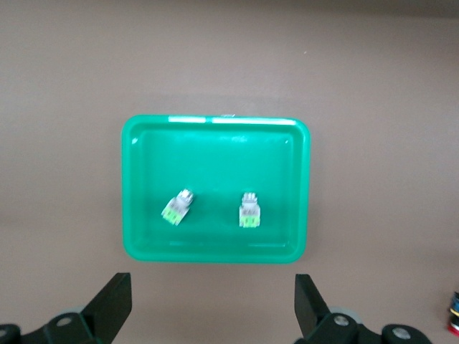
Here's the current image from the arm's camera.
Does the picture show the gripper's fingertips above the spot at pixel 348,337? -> yes
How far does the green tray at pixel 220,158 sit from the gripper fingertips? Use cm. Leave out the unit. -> 36.3
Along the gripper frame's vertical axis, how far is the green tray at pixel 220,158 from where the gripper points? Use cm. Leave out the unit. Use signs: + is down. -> -6.3
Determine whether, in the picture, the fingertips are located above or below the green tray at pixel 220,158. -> below
